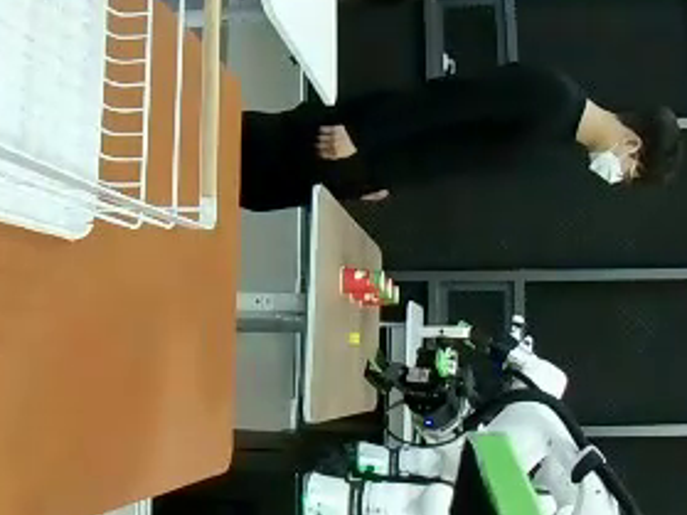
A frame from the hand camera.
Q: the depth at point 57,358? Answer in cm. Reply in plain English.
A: The depth of point 57,358 is 76.9cm.
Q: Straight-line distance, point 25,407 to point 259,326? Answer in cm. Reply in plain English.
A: Straight-line distance, point 25,407 to point 259,326: 199.2cm.
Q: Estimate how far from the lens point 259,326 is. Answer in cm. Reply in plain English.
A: Seen from the camera, point 259,326 lies at a depth of 269.6cm.
